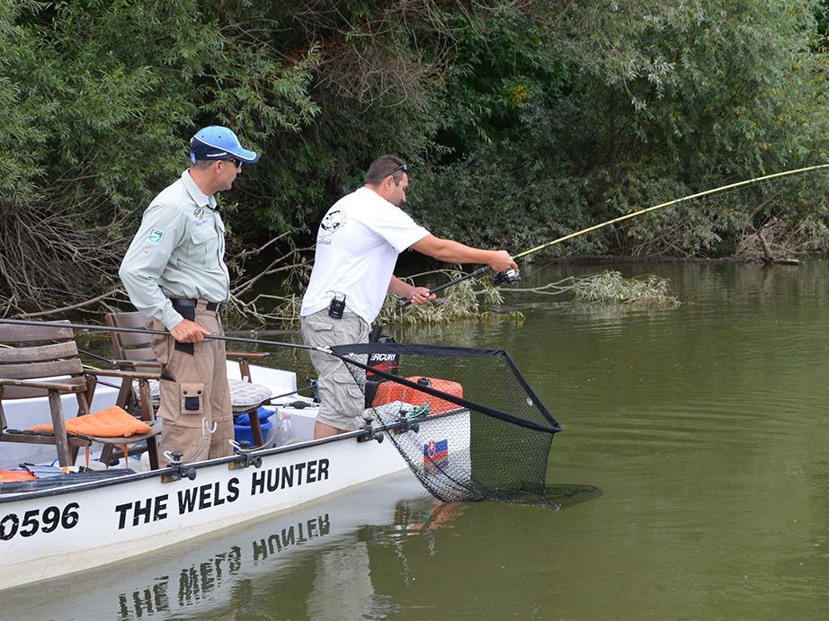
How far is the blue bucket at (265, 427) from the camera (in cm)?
1587.5
